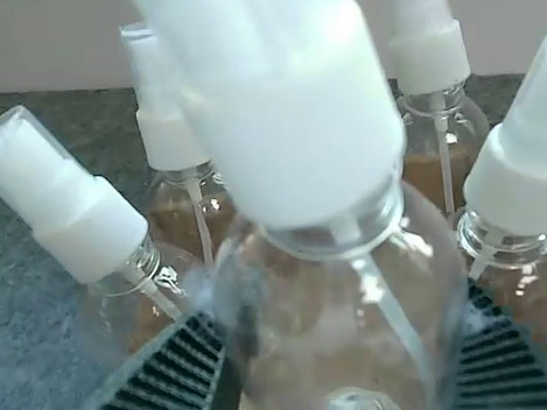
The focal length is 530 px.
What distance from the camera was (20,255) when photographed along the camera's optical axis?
30.9 cm

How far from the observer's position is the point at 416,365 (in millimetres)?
92

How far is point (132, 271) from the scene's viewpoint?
14.2cm

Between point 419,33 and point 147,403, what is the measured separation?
0.130 m

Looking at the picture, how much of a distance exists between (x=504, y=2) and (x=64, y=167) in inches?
11.51

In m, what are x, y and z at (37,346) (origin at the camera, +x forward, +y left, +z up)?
(0.259, 0.114, -0.069)

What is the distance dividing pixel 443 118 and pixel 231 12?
0.125m

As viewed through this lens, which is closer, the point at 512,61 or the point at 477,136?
the point at 477,136

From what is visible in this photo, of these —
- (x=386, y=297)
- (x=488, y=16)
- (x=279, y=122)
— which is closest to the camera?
(x=279, y=122)

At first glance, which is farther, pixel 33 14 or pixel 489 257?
pixel 33 14

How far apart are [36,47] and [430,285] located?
407mm

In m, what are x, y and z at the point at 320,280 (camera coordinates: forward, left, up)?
(0.090, -0.008, -0.013)

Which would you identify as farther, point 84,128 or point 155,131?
point 84,128

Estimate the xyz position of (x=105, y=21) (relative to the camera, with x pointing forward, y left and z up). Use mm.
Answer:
(385, 120, 132)

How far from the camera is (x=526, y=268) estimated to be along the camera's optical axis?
0.449ft

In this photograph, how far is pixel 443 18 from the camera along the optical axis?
163mm

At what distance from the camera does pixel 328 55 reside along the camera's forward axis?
69 mm

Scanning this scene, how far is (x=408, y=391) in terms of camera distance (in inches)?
3.71

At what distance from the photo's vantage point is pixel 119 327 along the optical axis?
14.9 cm

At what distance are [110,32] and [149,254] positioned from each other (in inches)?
11.57

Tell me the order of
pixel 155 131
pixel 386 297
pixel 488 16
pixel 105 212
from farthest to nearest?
1. pixel 488 16
2. pixel 155 131
3. pixel 105 212
4. pixel 386 297

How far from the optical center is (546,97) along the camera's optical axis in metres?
0.105
